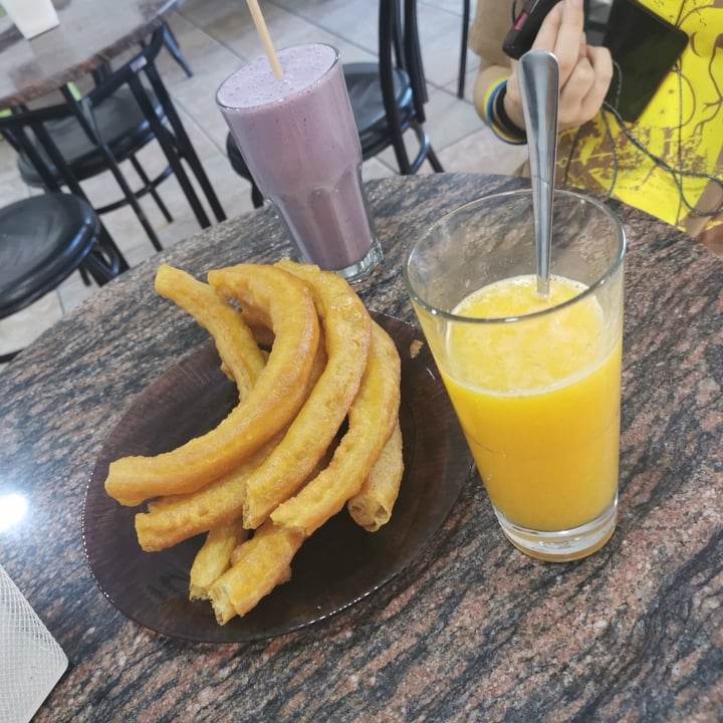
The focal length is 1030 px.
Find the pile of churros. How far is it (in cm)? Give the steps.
Location: (274, 429)
Edge pixels: (217, 619), (328, 272)
Size in pixels = sqrt((328 - 217)**2 + (619 - 272)**2) = 364 px
Actual size ~ 17.5 cm
Depth = focal length * actual size / size in pixels = 1030 * 17.5 / 364 = 49.5 cm
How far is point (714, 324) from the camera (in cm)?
55.8
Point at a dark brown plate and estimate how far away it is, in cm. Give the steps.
Location: (321, 555)
Edge pixels: (86, 552), (469, 459)
Size in pixels = sqrt((469 - 86)**2 + (552 - 459)**2) = 394 px
Actual size ~ 19.3 cm
Depth = focal length * actual size / size in pixels = 1030 * 19.3 / 394 = 50.5 cm
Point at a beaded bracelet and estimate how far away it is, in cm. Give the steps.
Location: (502, 116)
Edge pixels: (490, 87), (513, 145)
Size in pixels = sqrt((513 - 490)**2 + (145 - 87)**2) = 62 px
Actual size ~ 4.6 cm
Depth = focal length * actual size / size in pixels = 1030 * 4.6 / 62 = 76.4 cm
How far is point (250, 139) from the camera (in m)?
0.634
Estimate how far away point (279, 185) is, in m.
0.664
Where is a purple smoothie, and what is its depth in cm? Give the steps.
Location: (304, 151)
Edge pixels: (264, 58), (346, 267)
Size in pixels = sqrt((346 - 264)**2 + (267 - 58)**2) = 225 px
Actual size ~ 14.1 cm
Depth = focal length * actual size / size in pixels = 1030 * 14.1 / 225 = 64.5 cm
